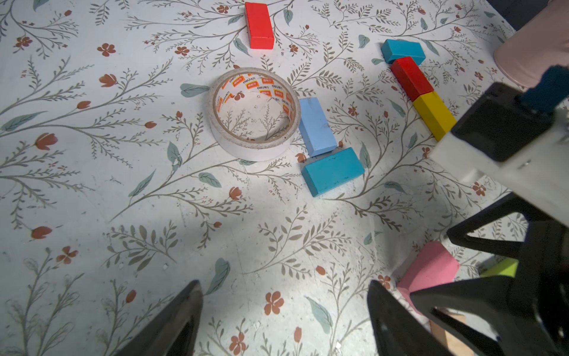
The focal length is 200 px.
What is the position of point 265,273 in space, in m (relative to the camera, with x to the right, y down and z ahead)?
(-0.016, 0.076, 0.169)

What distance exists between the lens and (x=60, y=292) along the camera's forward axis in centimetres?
14.0

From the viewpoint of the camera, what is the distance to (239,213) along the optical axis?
18.2cm

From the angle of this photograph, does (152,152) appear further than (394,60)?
No

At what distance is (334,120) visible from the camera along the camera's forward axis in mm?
242

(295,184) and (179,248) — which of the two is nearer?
(179,248)

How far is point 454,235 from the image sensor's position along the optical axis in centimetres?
18.3

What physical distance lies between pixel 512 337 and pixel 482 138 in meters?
0.09

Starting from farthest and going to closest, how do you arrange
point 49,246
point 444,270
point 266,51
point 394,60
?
point 394,60, point 266,51, point 444,270, point 49,246

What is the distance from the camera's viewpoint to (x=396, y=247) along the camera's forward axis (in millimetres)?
201

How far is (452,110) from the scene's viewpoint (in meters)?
0.29

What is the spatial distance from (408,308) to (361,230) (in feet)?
0.25

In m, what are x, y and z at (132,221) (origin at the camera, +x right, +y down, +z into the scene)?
(-0.124, 0.034, 0.163)

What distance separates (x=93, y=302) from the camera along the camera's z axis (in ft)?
0.46

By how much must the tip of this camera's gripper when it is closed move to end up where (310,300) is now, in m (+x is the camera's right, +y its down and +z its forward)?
(0.022, 0.047, 0.073)

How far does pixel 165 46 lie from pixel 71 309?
0.802ft

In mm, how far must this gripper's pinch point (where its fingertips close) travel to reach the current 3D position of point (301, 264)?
87

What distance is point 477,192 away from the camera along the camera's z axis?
0.25m

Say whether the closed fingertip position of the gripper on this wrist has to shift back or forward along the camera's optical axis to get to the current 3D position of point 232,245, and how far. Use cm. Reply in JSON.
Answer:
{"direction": "forward", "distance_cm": 7.6}

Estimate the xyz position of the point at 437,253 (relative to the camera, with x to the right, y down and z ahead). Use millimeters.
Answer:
(142, 66, 184)

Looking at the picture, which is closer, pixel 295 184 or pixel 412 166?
pixel 295 184

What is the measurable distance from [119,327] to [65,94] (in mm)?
201

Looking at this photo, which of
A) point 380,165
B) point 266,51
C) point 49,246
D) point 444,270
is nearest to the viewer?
point 49,246

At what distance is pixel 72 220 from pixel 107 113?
0.09 metres

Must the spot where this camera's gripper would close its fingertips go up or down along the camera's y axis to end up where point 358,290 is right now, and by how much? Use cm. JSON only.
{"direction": "down", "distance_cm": 4.5}

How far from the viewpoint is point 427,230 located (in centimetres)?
21.5

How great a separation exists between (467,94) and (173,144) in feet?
1.38
